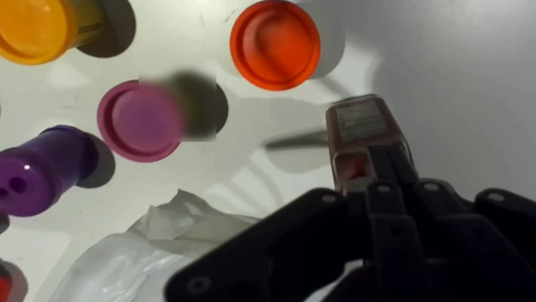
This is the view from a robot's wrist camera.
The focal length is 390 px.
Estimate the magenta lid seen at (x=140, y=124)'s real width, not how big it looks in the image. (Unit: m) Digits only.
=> 0.050
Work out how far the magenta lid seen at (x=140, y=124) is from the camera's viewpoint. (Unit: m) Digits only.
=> 0.237
